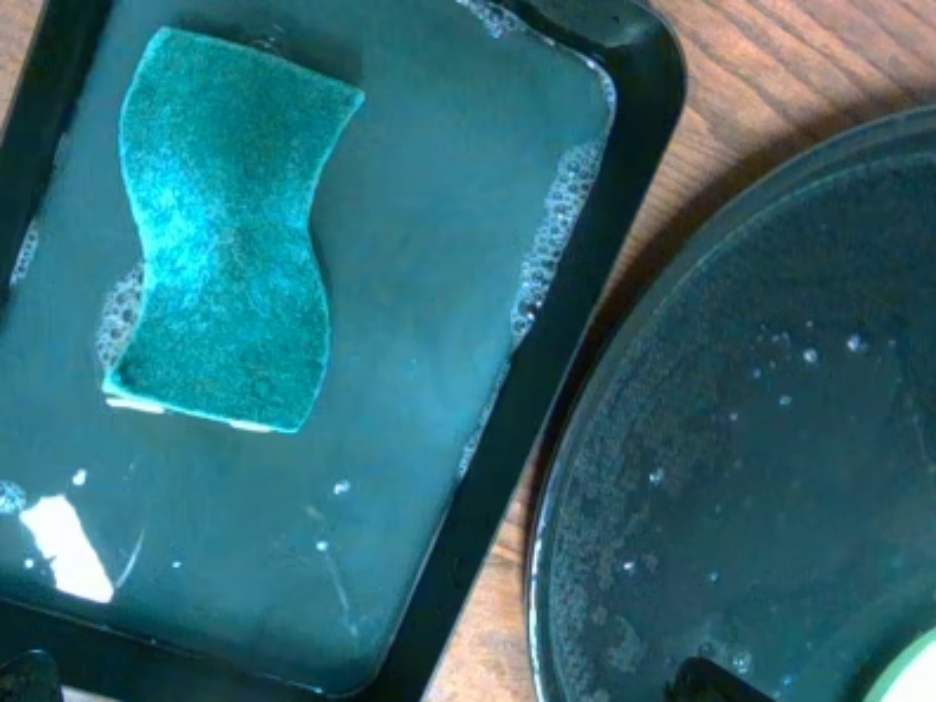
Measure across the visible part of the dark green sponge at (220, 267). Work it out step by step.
Real span ≈ 11.4 cm
Opposite edges: (201, 414), (249, 48)
Span in pixels = √((249 - 201)² + (414 - 48)²) = 369 px
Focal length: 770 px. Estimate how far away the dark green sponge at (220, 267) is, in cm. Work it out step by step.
Depth = focal length · real span / span in pixels = 770 · 11.4 / 369 = 23.8 cm
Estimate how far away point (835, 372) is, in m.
0.312
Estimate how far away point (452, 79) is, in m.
0.264
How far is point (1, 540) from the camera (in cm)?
27.0
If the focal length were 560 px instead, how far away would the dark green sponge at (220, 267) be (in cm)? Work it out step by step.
Depth = focal length · real span / span in pixels = 560 · 11.4 / 369 = 17.3 cm
